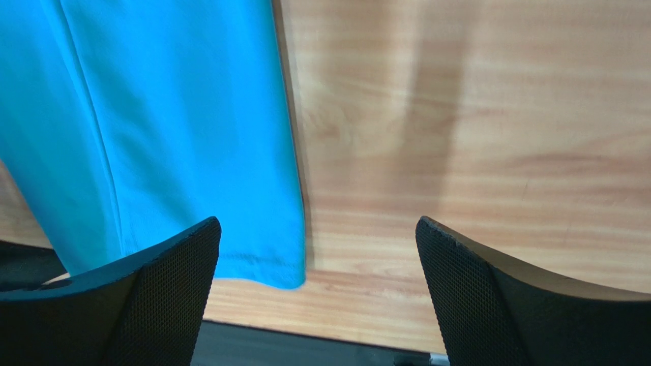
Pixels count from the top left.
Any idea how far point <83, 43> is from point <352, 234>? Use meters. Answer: About 0.191 m.
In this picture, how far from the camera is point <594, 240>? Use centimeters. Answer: About 18.8 cm.
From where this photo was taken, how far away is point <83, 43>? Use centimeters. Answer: About 18.1 cm.
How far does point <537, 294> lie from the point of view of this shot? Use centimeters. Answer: About 6.6 cm.
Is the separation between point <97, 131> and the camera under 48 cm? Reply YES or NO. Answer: YES.
